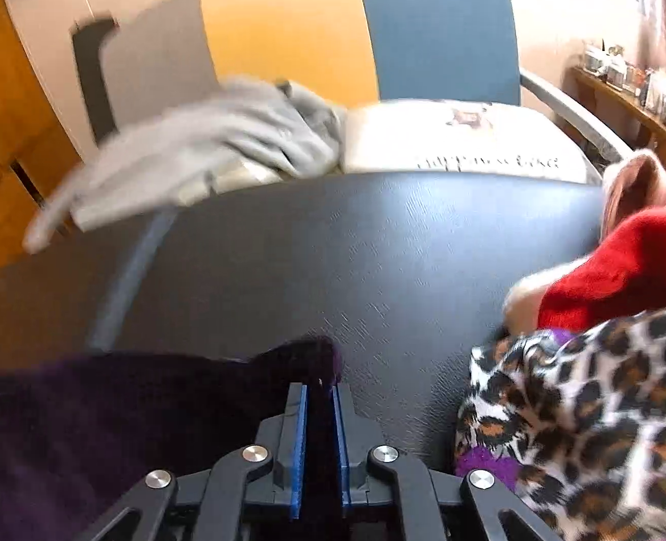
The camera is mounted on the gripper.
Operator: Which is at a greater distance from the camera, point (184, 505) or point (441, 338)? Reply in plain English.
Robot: Of point (184, 505) and point (441, 338), the one sitting further away is point (441, 338).
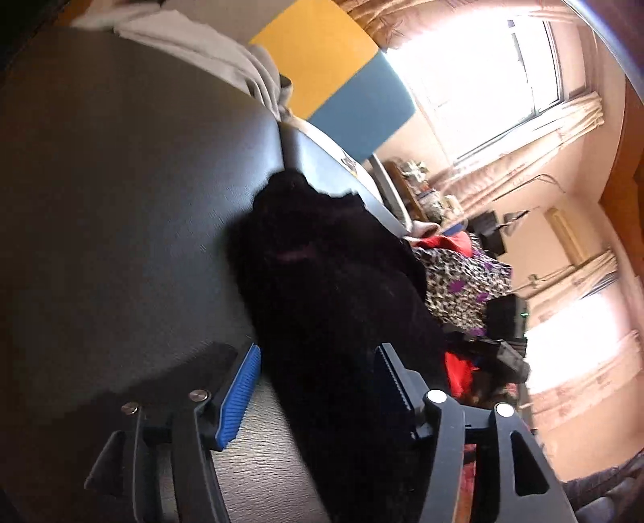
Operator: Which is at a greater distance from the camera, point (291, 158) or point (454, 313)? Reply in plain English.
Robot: Of point (291, 158) and point (454, 313), the one sitting further away is point (454, 313).
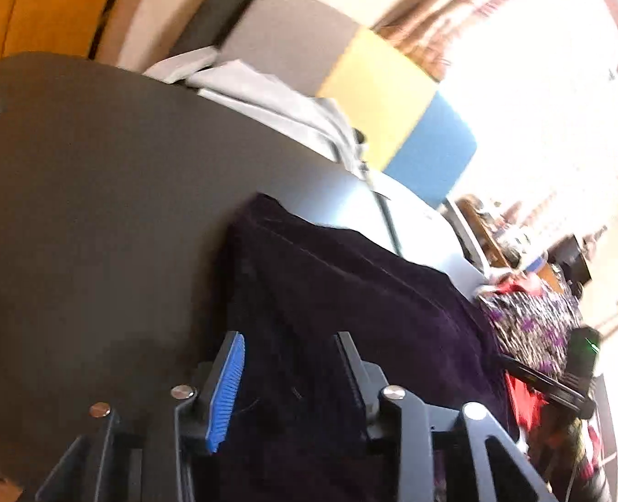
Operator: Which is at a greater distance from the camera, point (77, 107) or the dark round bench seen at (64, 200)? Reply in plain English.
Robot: Of point (77, 107) and the dark round bench seen at (64, 200), the one sitting further away is point (77, 107).
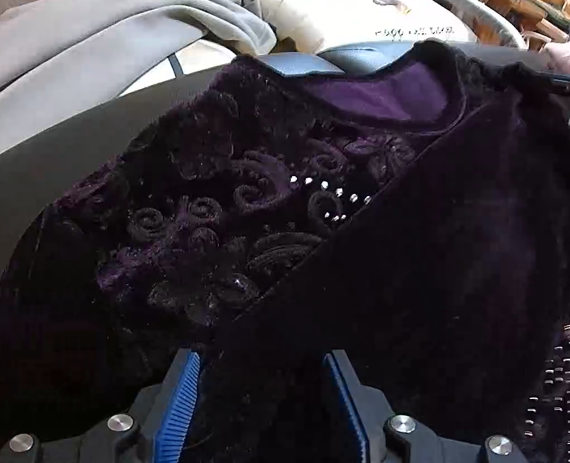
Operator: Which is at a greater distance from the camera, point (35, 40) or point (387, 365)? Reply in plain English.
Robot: Of point (35, 40) and point (387, 365), the one sitting further away is point (35, 40).
